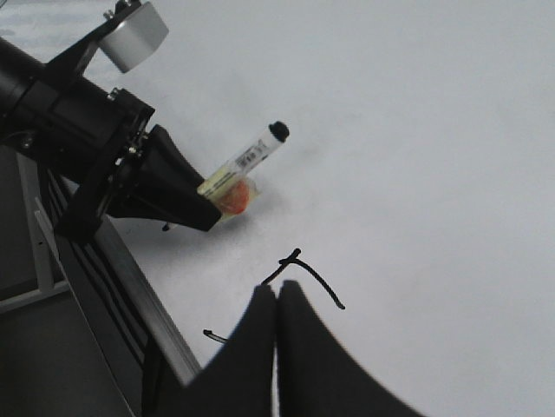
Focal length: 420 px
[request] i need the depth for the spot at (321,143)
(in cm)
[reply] approx. 35.9 centimeters
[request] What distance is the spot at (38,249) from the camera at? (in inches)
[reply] approx. 43.6 inches
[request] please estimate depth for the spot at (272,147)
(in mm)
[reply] approx. 306 millimeters
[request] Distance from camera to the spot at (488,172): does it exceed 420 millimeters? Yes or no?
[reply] no
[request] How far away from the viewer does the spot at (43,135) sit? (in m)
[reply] approx. 0.259 meters
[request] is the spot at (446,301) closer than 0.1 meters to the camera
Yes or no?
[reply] no
